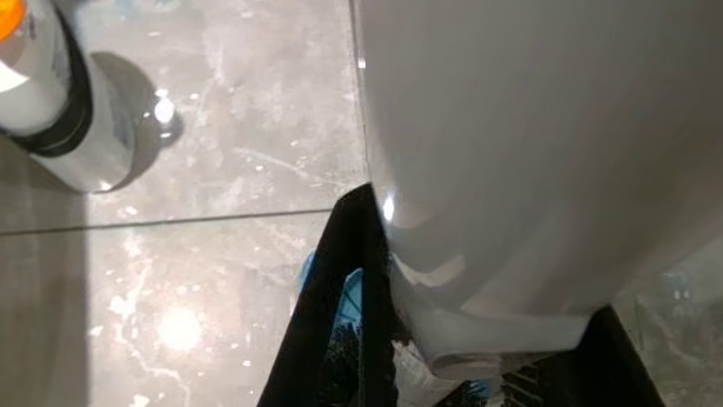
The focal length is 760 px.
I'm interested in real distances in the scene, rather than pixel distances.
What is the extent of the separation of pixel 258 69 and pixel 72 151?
0.201m

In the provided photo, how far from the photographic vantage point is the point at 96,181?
1.777 ft

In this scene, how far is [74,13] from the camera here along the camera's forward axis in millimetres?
593

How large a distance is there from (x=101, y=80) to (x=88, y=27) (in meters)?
0.127

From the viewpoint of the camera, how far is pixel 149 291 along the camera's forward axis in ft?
1.866

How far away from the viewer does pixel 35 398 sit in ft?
1.791

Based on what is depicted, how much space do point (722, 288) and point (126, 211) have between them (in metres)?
0.479

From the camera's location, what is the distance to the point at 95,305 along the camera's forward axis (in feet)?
1.842

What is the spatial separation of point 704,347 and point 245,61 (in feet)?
1.423

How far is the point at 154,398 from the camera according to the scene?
55.8 centimetres

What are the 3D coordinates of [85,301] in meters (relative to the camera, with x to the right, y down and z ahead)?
(-0.206, 0.074, 0.561)

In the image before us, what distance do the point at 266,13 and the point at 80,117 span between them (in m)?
0.232

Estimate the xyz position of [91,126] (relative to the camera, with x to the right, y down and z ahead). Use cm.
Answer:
(-16.0, -4.5, 45.2)

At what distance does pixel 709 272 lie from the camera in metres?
0.611

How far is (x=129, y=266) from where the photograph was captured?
0.569 m

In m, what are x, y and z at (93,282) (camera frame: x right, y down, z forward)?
(-0.200, 0.060, 0.564)

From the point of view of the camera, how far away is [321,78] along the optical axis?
0.619 metres

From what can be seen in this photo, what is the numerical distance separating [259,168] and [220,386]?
0.170m
